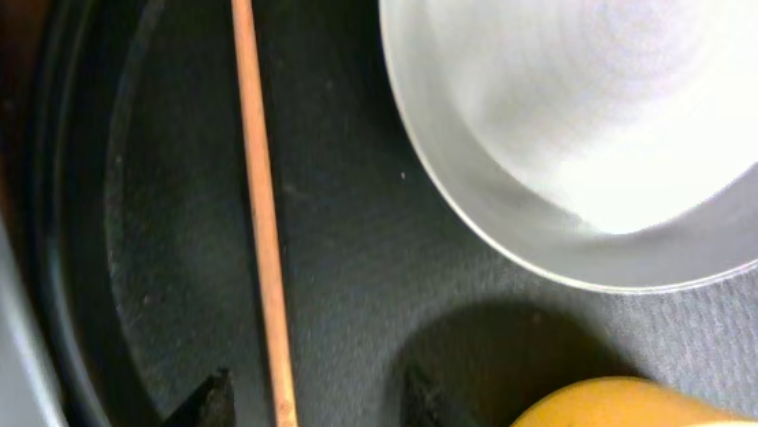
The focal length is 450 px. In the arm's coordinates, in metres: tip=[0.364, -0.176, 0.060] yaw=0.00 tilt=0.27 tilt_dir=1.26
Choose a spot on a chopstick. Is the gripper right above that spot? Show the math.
Chopstick: at (263, 233)
Where the gripper would land: (303, 293)
Gap right in the image ~ -0.014 m
Gap up in the image ~ 0.023 m
Image right, in the arm's axes = (cos(yaw), sin(yaw)) = (cos(0.00), sin(0.00)) = (1.000, 0.000)
Image up, in the arm's axes = (-sin(yaw), cos(yaw)) = (0.000, 1.000)
Move = gap right * image right + gap up * image up = -0.014 * (1.000, 0.000) + 0.023 * (0.000, 1.000) = (-0.014, 0.023) m
New position = tip + move = (0.364, -0.176) + (-0.014, 0.023) = (0.350, -0.153) m
Length of the move = sqrt((-0.014)**2 + 0.023**2) = 0.027 m
Lined up (within 0.02 m)? 0.027 >= 0.02, so no
